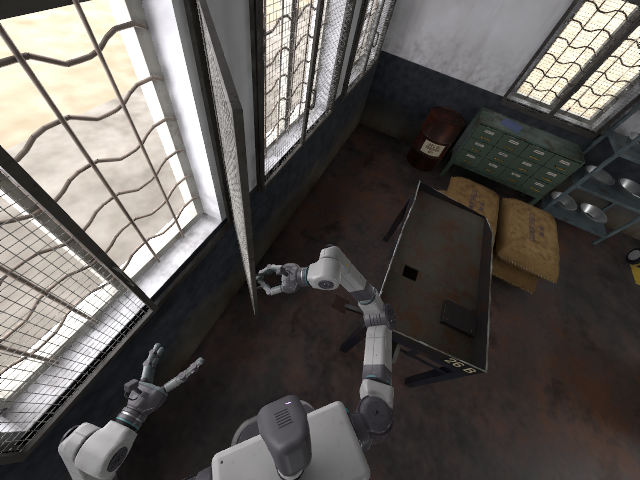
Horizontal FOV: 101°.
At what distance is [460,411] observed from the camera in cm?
183.6

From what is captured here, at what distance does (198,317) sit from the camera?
5.194 feet

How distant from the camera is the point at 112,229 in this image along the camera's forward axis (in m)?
2.163

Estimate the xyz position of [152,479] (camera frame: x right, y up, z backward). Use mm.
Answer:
(-893, -1277, -1402)

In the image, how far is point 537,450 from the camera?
178.1 centimetres

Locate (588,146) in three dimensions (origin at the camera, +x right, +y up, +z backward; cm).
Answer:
(283.6, 98.7, -277.7)

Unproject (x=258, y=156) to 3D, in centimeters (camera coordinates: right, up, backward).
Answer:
(-31.2, 42.3, -133.2)

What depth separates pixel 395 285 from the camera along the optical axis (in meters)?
1.529

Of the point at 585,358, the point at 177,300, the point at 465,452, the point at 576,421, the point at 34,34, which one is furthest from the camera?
the point at 34,34

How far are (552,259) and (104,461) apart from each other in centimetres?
291.8

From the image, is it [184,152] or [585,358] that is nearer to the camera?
[184,152]

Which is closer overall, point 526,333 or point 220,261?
point 220,261

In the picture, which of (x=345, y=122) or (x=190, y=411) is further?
(x=345, y=122)

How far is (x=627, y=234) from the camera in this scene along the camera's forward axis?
3.259m

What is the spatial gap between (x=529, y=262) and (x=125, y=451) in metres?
2.745

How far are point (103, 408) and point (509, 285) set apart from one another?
10.120 ft

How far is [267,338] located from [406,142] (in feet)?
10.111

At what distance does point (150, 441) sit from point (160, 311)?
2.982 feet

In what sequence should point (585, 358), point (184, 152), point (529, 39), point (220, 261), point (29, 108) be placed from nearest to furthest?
point (184, 152)
point (220, 261)
point (585, 358)
point (529, 39)
point (29, 108)

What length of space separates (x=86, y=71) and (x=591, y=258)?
259.29 inches

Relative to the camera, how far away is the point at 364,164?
3.178 metres

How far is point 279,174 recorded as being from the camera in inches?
69.41

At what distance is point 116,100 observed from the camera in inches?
121.10
